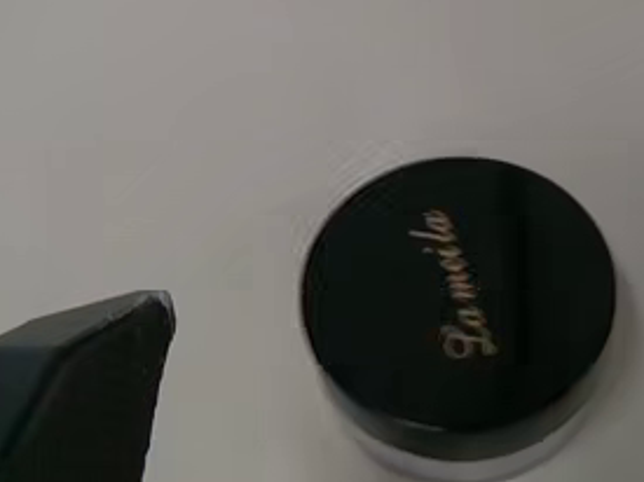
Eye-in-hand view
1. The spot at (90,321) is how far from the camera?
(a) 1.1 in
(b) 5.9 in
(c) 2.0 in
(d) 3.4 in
d
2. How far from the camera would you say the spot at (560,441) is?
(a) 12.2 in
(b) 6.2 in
b
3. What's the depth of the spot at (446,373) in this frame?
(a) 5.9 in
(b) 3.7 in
a
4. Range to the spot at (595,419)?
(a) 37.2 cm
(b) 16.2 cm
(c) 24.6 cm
b
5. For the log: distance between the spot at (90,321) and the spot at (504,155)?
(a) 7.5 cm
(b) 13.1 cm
b
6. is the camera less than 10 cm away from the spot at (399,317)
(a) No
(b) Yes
a
